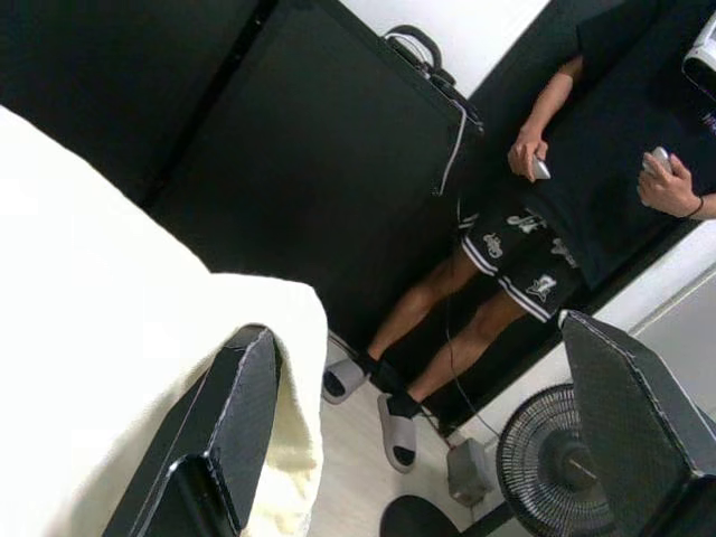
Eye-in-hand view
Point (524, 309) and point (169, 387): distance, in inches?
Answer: 44.9 inches
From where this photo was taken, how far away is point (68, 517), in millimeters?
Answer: 77 millimeters
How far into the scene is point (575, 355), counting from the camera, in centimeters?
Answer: 10.3 centimeters
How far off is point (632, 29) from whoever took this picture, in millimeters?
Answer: 928 millimeters
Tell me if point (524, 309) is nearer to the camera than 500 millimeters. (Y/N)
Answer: N
